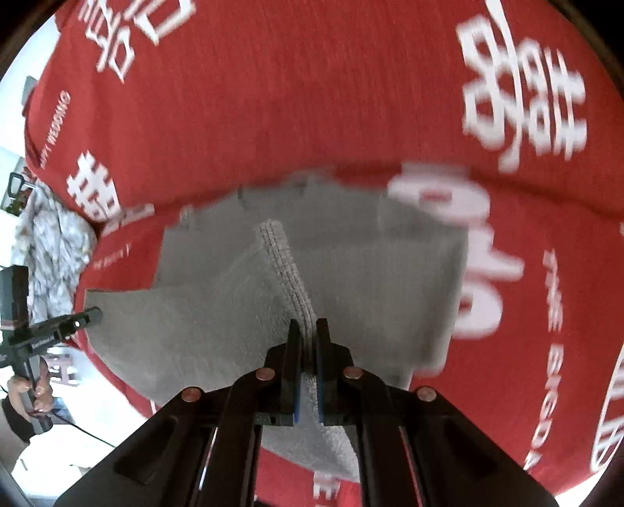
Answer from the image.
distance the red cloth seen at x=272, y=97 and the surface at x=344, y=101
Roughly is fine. ~8 cm.
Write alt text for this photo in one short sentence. A black robotic gripper pinches a grey cloth lying on a red fabric printed with white characters.
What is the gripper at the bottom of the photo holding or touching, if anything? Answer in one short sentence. It is pinching a raised fold of a grey cloth between its jaws.
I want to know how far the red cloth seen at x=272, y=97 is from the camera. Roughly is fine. ~22 cm.
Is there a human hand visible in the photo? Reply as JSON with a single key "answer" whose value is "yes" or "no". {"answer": "yes"}
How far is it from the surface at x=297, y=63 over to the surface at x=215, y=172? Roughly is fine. ~22 cm.
